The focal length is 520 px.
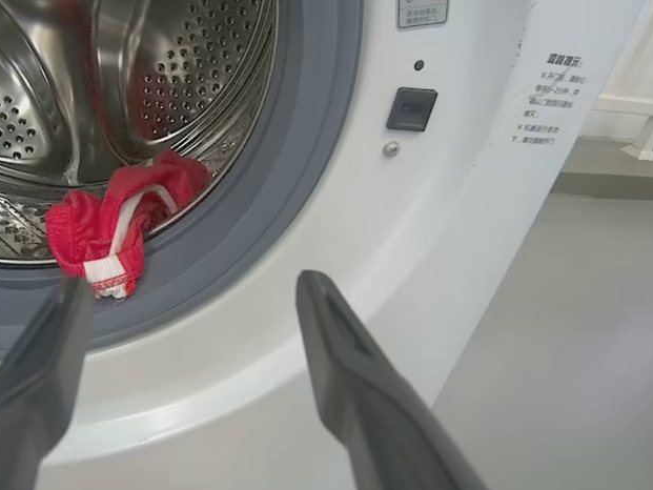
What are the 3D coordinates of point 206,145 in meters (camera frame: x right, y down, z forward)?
(-0.136, -0.114, 0.571)

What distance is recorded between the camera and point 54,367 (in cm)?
7.5

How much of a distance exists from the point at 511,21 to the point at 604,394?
2.435 feet

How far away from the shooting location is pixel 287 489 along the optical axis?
1.374 ft

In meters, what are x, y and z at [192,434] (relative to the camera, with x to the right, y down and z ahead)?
(-0.086, 0.123, 0.332)

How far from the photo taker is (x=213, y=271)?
28.0 centimetres

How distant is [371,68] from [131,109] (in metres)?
0.382

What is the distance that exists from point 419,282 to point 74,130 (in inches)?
16.71

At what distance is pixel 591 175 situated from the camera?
4.450ft

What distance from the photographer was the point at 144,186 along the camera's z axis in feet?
1.069

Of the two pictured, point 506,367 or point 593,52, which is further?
point 506,367

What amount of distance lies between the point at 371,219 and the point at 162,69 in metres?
0.345

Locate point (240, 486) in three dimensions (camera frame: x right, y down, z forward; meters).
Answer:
(-0.065, 0.180, 0.392)

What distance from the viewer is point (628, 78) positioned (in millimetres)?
1445

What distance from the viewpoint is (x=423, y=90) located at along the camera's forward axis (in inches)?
10.12

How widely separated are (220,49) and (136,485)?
41.6cm

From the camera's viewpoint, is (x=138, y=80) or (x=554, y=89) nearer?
(x=554, y=89)

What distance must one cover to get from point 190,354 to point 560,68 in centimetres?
25.1

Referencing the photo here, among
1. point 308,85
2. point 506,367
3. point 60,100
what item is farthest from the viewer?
point 506,367

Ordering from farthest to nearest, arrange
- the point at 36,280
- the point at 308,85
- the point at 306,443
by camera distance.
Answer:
the point at 306,443
the point at 36,280
the point at 308,85

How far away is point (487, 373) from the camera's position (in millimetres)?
806

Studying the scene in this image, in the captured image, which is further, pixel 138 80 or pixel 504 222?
pixel 138 80

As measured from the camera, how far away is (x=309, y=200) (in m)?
0.278
